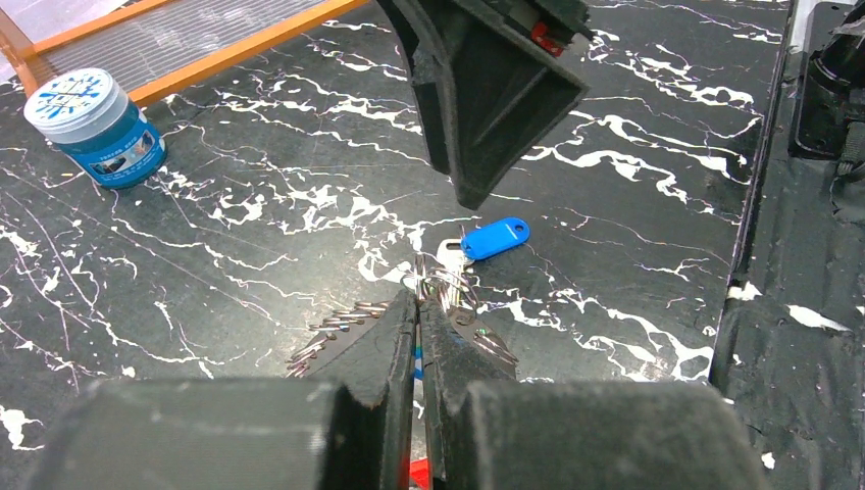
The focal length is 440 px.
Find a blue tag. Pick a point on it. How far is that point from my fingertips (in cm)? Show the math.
Where the fingertips would meet: at (417, 302), depth ~ 14.9 cm
Blue tag: at (506, 234), depth ~ 29.6 cm
Forward = object depth - fingertip depth = 29.6 - 14.9 = 14.7 cm
Right of the fingertips ~ 5.7 cm
Down from the fingertips ~ -2.8 cm
Distance = sqrt(forward**2 + right**2 + down**2) = sqrt(14.7**2 + 5.7**2 + (-2.8)**2) = 16.0 cm
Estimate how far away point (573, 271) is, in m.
0.28
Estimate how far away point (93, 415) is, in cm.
3.1
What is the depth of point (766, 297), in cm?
26.1
